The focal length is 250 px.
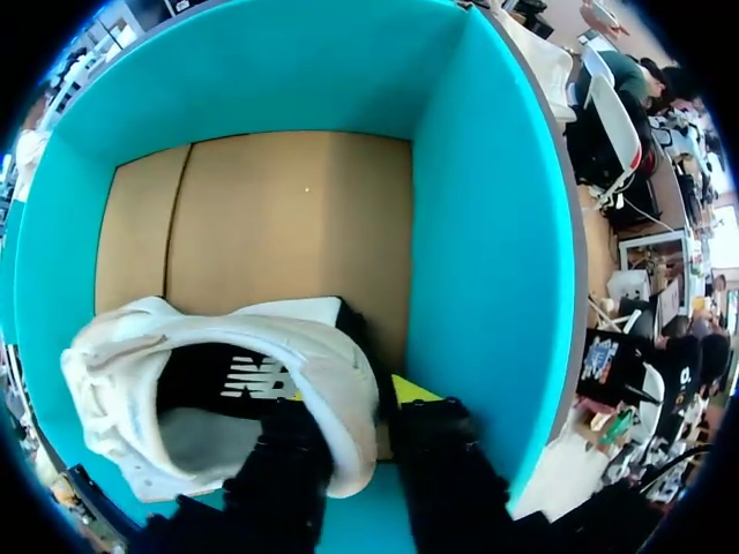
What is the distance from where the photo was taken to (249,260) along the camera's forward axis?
169 mm

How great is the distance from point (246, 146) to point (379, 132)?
0.116 meters

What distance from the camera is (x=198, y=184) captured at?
0.166m

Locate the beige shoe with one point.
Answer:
[336,394]

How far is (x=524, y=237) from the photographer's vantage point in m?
0.059

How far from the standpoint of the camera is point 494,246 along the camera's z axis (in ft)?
0.250

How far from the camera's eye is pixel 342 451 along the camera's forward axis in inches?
2.84

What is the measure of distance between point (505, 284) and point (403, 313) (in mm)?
112

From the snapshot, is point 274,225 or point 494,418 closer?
point 494,418

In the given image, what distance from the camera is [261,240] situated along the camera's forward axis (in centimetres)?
17.0

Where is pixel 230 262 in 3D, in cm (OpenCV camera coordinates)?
(-10.5, -1.6, 16.7)

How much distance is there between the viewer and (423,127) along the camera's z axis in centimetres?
15.2

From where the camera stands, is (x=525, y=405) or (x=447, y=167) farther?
(x=447, y=167)

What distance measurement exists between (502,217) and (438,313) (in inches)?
2.70

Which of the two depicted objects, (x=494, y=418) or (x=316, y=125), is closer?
(x=494, y=418)

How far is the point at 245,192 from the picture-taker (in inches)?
6.69

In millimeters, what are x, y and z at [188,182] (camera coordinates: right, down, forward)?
(-162, -91, 165)

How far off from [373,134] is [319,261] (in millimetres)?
117
